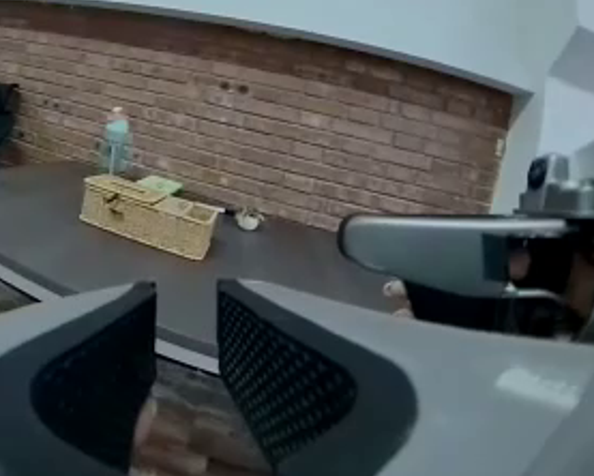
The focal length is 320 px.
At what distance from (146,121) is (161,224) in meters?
0.674

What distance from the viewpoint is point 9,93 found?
918 millimetres

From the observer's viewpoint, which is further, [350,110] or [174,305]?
[350,110]

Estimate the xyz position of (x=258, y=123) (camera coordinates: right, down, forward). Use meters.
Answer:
(-0.132, -0.421, 1.156)

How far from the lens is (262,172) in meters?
1.213

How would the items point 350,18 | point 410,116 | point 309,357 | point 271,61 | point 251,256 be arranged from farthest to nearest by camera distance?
point 410,116
point 271,61
point 350,18
point 251,256
point 309,357

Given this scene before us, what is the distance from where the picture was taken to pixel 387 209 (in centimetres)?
129.7

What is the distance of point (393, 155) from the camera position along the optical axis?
1238 millimetres

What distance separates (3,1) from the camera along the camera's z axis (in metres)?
0.843

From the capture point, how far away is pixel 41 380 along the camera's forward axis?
0.192ft

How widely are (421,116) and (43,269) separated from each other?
1.282 meters

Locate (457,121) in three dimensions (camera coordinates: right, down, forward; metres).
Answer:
(0.650, -0.412, 1.224)

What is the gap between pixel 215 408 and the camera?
131.5 centimetres

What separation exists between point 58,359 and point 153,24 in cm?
136.0

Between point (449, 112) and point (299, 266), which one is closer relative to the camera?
point (299, 266)

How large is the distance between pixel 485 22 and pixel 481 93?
28.0cm

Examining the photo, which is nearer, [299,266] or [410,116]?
[299,266]

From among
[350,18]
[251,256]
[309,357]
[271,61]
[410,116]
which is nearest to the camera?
[309,357]

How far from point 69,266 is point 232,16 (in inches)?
37.03

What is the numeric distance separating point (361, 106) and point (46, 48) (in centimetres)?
140.5

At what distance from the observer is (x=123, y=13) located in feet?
3.155

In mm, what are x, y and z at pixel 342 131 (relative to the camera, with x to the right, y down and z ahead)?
(180, -383, 1193)

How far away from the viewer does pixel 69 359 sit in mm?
68
